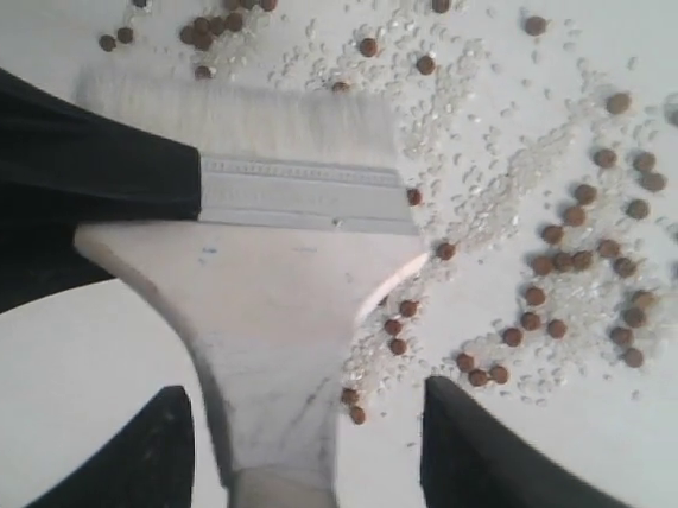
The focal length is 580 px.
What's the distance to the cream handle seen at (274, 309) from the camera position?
Approx. 5 inches
